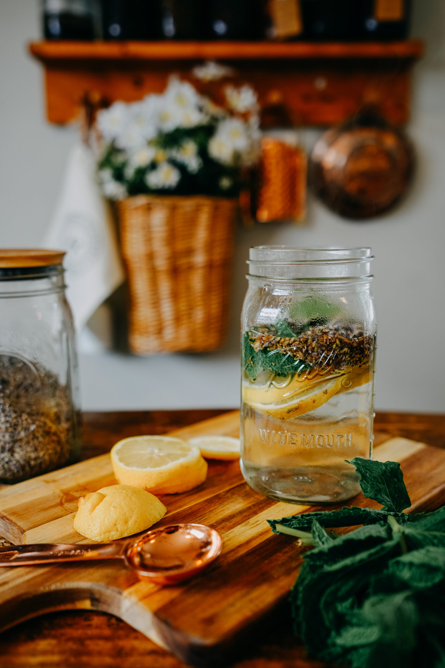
Q: The glass mason jar at (307, 372): how wide? Report lengths in metres.
A: My estimate is 0.096 m.
Q: Decide: the spoon bowl at (173, 552) or the glass mason jar at (307, 372), larger in actual size.
A: bigger is the glass mason jar
Q: Roughly how far is the spoon bowl at (173, 552) from the glass mason jar at (307, 372) in the actual scene? Report lengths in metres.
A: Somewhere around 0.152 m.
